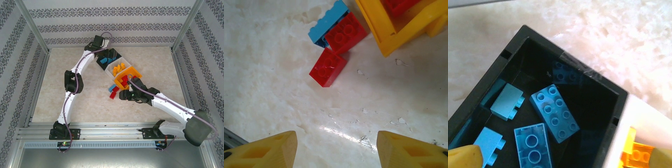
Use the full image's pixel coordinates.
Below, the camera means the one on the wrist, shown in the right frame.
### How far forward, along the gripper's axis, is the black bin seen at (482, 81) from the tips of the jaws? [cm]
Estimated 4.7 centimeters.

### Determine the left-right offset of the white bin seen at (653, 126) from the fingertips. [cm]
9.5 centimeters right, approximately.

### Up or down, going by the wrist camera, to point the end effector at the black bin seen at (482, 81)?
Go up.

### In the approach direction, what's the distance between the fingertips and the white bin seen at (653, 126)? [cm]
Around 8.0 centimeters to go.

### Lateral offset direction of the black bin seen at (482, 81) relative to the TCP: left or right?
Left for the black bin seen at (482, 81).

